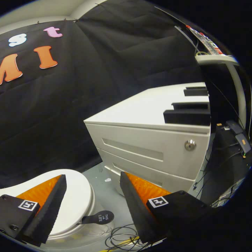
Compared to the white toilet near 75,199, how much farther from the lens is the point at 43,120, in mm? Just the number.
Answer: 537
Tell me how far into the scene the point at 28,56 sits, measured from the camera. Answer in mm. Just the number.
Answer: 564
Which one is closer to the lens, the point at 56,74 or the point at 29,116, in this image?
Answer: point at 29,116
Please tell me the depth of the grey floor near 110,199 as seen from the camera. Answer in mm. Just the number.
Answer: 692
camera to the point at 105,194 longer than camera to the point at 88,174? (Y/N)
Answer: N
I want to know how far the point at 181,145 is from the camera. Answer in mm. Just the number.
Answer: 205
